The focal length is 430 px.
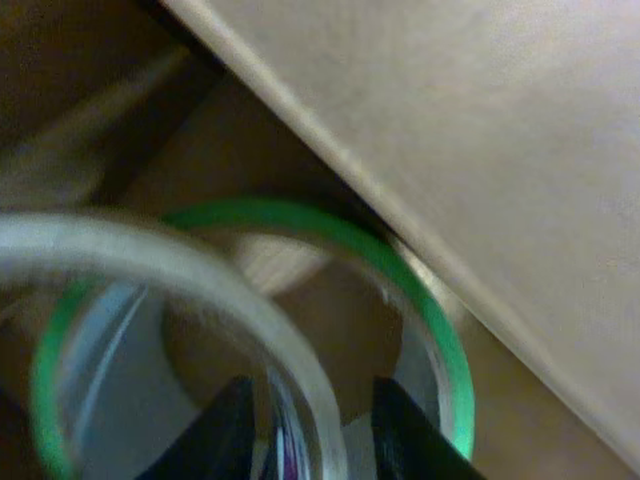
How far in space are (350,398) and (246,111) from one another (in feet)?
0.312

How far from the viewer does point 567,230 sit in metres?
0.130

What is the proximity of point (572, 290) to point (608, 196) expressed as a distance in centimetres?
3.0

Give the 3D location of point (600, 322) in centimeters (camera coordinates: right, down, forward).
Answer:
(8.7, 2.5, 13.3)

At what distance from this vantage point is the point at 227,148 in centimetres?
12.9

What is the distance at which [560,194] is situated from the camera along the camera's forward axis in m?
0.128

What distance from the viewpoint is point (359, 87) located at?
12.6 cm

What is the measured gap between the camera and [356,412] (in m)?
0.140

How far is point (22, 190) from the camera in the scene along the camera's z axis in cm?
13.2

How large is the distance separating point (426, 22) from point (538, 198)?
0.061 meters

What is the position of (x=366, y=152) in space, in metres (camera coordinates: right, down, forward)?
(0.014, -0.026, 0.128)

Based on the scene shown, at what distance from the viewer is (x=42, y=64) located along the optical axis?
0.126m

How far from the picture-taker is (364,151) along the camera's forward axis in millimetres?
128

